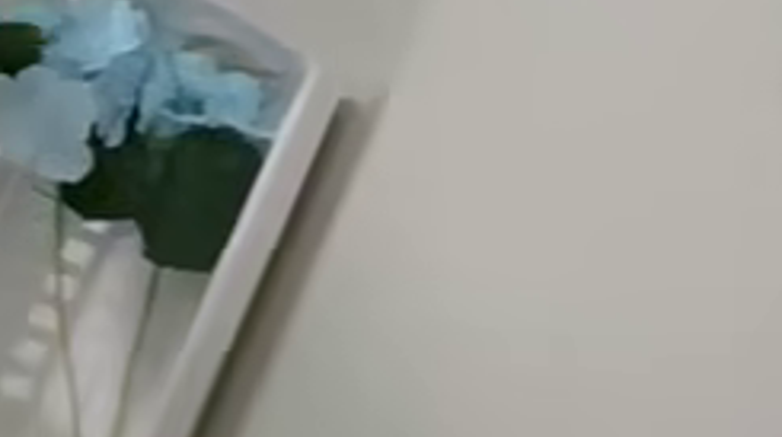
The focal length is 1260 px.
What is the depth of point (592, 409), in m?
0.467
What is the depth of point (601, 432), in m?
0.459
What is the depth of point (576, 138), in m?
0.547
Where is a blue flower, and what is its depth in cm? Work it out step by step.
Pixel: (52, 125)
Edges: (36, 68), (36, 170)
Apparent span = 170 - 68 = 102 px
Real span ~ 6.0 cm
Depth = focal length * real span / apparent span = 1260 * 6.0 / 102 = 74.1 cm
